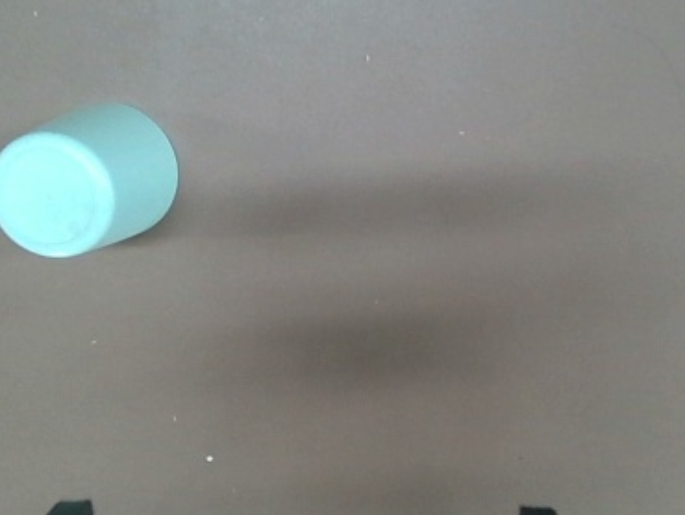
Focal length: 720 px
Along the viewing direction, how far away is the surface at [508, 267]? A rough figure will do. about 41 centimetres
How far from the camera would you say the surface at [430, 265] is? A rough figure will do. about 41 centimetres
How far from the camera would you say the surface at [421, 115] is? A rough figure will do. about 39 centimetres
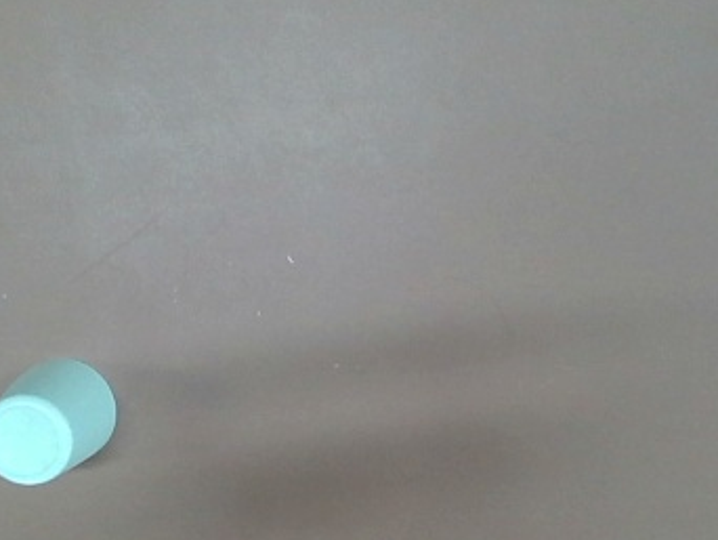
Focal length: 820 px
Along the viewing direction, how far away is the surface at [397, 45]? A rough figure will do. about 56 centimetres
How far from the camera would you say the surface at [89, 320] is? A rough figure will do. about 55 centimetres
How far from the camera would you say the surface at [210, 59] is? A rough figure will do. about 55 centimetres
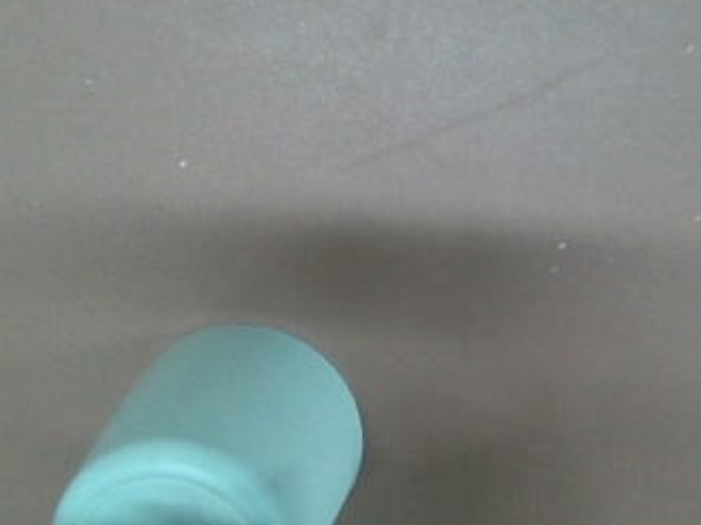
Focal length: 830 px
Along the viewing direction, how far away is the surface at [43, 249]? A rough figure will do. about 26 centimetres
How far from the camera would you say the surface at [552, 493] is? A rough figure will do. about 26 centimetres
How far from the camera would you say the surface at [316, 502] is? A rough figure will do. about 21 centimetres
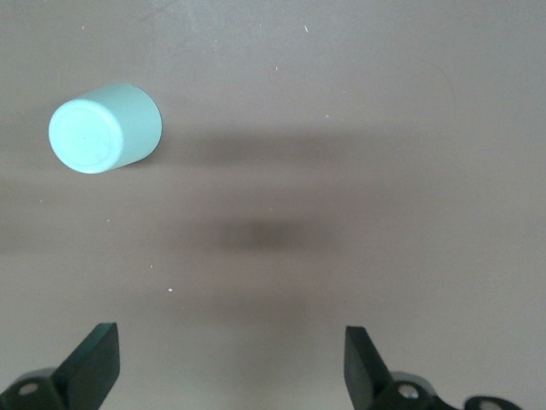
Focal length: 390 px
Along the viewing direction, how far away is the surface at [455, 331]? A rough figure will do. about 45 centimetres
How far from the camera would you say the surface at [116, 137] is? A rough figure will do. about 28 centimetres
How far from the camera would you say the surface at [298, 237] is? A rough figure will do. about 40 centimetres
